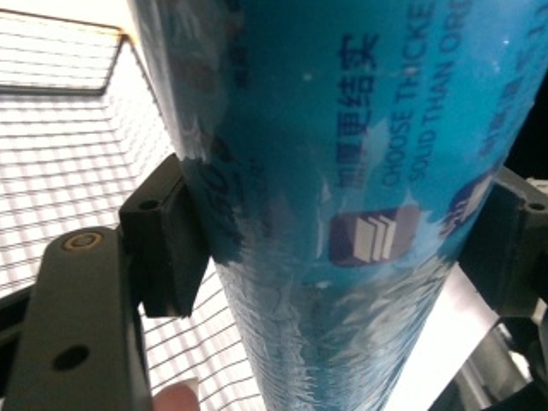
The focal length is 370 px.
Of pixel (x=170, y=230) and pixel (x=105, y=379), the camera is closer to pixel (x=105, y=379).
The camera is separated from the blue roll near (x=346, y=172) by 2.2 in.
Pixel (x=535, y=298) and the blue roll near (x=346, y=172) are 2.5 in apart.
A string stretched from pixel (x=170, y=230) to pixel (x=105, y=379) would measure 1.3 in.
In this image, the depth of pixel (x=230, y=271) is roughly 3.5 in.
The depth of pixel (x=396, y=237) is 2.6 in.
